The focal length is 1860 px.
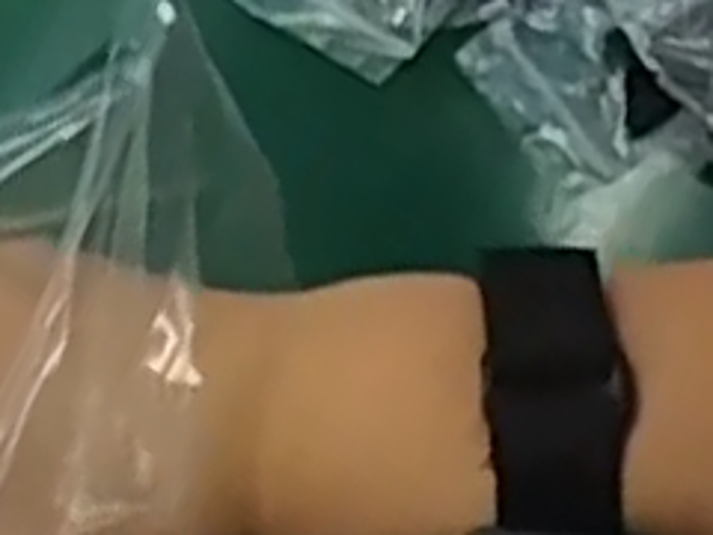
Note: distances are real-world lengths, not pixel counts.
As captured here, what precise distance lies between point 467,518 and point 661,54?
0.155m

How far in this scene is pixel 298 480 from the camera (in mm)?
329

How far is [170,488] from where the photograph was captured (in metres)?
0.327

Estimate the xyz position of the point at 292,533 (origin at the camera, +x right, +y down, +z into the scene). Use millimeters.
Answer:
(-11, 47, 332)

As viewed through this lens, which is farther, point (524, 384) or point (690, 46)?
point (690, 46)

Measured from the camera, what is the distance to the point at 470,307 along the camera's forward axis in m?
0.339

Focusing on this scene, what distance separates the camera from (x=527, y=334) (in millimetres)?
333

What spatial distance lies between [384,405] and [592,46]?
0.151 m

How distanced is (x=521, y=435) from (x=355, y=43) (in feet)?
0.517

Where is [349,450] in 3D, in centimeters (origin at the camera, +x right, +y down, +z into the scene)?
(-0.1, 3.2, 32.8)

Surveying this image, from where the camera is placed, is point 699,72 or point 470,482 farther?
point 699,72

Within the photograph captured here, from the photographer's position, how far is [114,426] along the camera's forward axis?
32.6 centimetres

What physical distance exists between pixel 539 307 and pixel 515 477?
0.105ft

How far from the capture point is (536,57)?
44.9 centimetres

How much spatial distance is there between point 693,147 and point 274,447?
0.502 feet

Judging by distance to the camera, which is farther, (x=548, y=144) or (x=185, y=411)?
(x=548, y=144)

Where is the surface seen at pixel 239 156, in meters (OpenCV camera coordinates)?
(-0.024, -0.022, 0.373)

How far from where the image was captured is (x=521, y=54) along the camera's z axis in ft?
1.472

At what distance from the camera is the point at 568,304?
33.7 cm

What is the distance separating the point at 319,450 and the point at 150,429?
30 millimetres

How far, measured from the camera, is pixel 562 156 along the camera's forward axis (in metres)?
0.437
